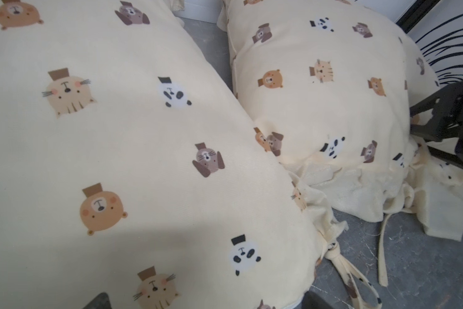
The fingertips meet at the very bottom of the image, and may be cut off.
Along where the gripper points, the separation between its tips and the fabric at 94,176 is 7.4 cm.
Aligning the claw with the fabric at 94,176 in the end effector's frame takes 8.1 cm left and 2.1 cm up.
